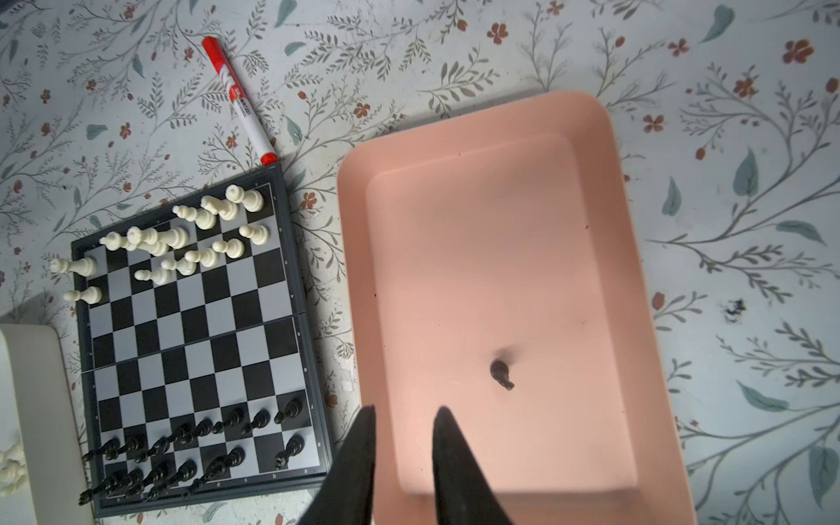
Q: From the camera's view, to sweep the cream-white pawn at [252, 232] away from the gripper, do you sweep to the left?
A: Yes
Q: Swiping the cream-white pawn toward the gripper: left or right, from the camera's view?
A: Right
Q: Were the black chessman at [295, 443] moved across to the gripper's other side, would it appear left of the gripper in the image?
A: No
